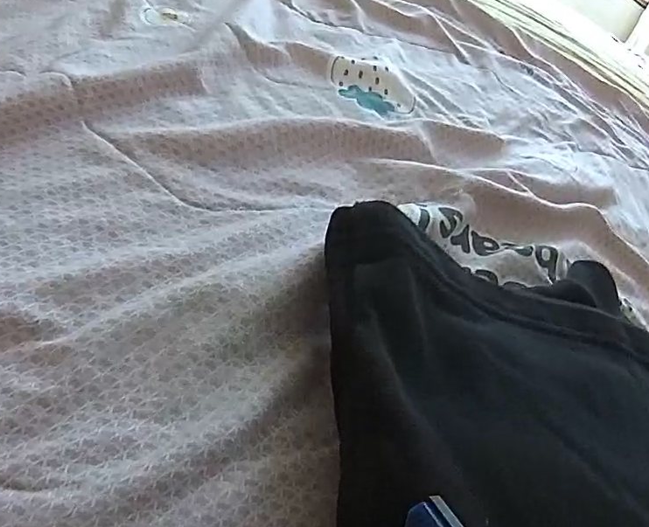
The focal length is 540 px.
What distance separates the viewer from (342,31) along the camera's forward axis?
0.396 m

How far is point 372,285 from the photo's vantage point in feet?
0.562

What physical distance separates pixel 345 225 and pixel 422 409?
2.75 inches

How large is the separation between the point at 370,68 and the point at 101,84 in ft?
0.617

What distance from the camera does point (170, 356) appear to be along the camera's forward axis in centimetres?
15.3

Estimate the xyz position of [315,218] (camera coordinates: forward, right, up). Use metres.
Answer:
(0.221, -0.003, 0.019)

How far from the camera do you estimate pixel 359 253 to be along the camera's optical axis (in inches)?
7.06

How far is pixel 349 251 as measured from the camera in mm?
182

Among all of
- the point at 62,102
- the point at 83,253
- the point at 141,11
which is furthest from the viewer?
the point at 141,11

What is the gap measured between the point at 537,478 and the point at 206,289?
121mm

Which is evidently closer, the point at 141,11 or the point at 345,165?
the point at 345,165

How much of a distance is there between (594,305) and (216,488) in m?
0.200

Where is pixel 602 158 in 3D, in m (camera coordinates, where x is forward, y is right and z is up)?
(0.452, 0.263, 0.105)

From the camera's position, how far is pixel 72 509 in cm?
10.9

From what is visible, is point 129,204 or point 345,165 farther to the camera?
point 345,165

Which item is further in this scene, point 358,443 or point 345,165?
point 345,165

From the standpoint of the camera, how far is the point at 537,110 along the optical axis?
1.474 feet

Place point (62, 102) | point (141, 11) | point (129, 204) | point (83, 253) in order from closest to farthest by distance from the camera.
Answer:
point (83, 253) < point (129, 204) < point (62, 102) < point (141, 11)

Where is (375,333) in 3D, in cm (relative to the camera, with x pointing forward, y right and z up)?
(16.0, 1.5, -2.0)

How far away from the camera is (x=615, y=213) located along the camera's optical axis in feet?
1.247

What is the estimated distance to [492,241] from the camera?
0.869 ft

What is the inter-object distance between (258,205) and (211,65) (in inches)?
4.37

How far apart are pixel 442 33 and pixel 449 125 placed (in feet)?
0.661
